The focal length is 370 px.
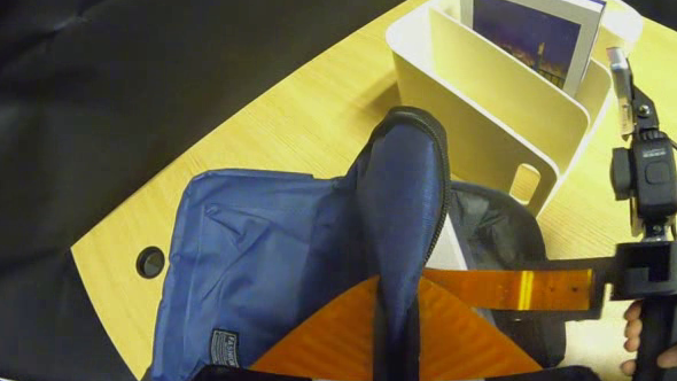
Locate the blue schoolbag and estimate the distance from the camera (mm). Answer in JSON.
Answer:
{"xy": [247, 263], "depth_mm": 376}

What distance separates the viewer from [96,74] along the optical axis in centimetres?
36.5

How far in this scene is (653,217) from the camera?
7.03 inches

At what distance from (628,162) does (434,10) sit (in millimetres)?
314

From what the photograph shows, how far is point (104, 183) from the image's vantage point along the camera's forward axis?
521 mm

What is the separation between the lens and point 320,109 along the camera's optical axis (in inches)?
23.77

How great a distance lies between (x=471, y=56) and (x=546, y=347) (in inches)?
15.58

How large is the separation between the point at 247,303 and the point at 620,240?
47.0 centimetres

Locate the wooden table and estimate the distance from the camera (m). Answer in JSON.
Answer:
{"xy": [306, 114], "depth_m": 0.605}

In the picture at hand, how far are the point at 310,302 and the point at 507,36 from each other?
40.7 centimetres

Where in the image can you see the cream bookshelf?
(489, 102)

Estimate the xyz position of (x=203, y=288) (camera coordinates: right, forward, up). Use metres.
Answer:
(-0.144, 0.362, -0.122)

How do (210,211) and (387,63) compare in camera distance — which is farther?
(387,63)

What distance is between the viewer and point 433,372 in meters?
0.083

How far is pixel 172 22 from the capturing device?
0.385m

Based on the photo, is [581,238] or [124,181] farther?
[124,181]

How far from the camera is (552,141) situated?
0.414 meters

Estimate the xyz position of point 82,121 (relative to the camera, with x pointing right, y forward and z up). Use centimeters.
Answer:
(-35.3, 40.4, 8.6)

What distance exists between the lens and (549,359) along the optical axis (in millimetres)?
294
